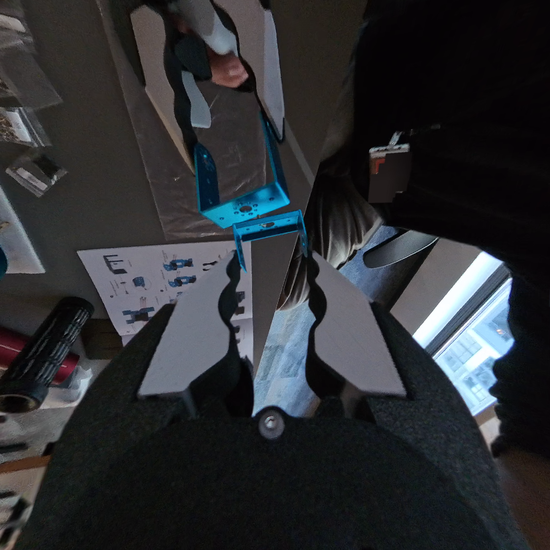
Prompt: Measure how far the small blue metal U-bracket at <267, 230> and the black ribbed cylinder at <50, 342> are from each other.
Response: About 16.3 in, straight-line.

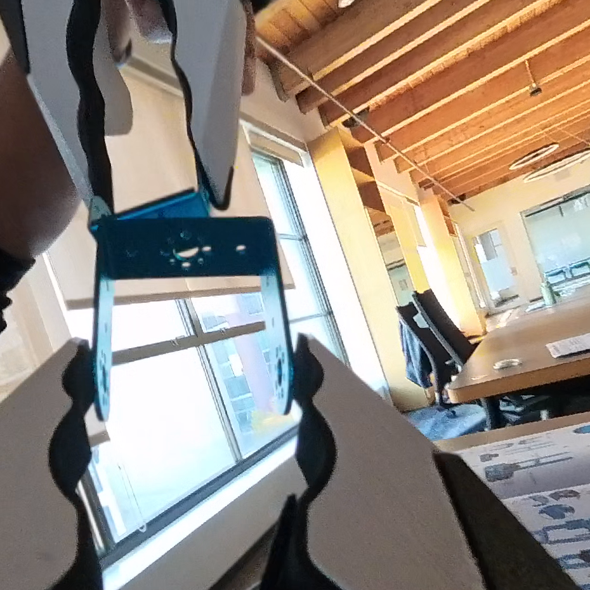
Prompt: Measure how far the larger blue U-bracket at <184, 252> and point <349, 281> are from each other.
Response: About 202.5 in, straight-line.

